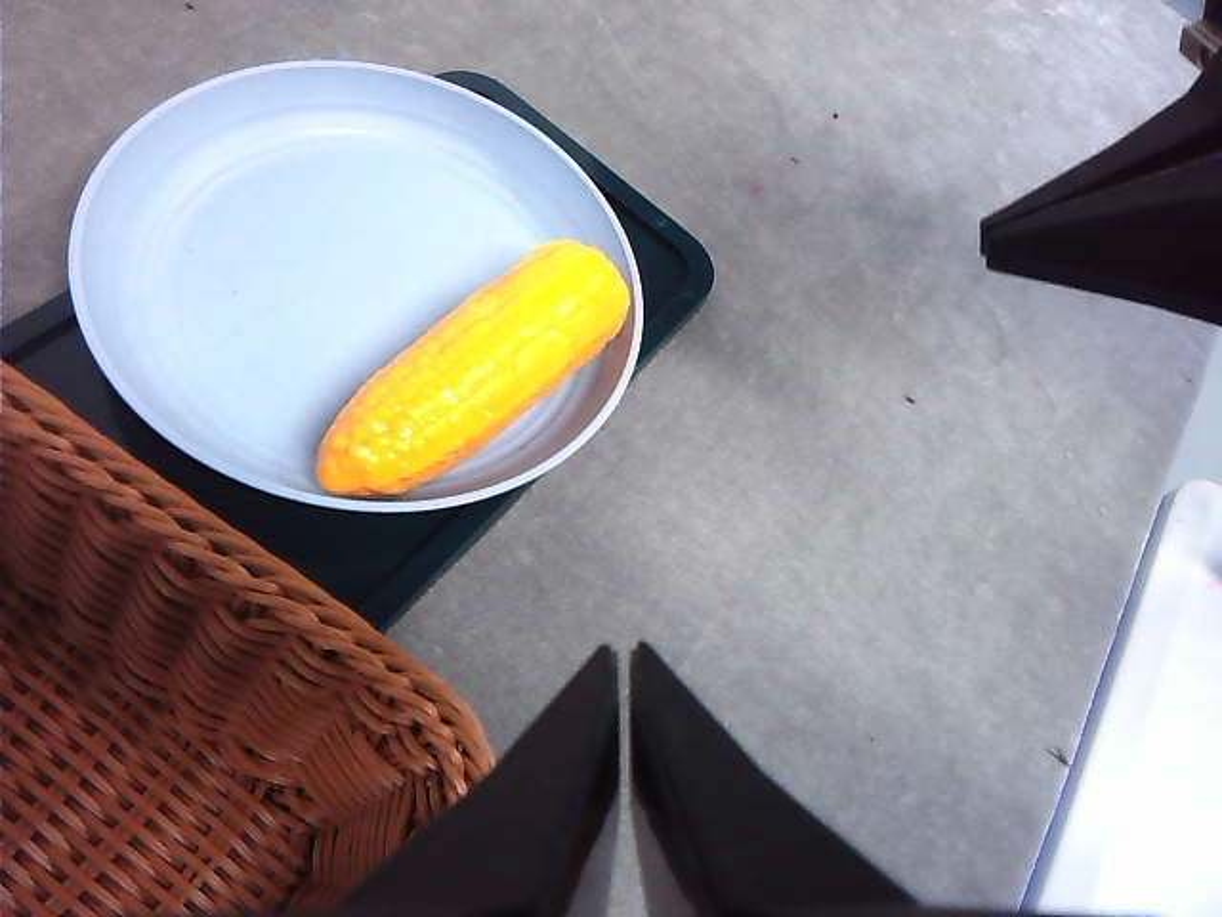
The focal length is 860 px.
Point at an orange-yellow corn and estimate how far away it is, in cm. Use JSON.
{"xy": [478, 367], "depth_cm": 30.0}
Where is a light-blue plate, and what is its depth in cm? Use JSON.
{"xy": [287, 230], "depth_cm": 35.1}
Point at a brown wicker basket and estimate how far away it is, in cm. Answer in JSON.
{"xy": [170, 726], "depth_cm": 25.2}
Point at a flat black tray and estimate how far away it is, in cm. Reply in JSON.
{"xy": [669, 270], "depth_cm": 40.5}
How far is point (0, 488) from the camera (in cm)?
24.4
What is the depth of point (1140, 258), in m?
0.187
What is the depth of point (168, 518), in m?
0.229
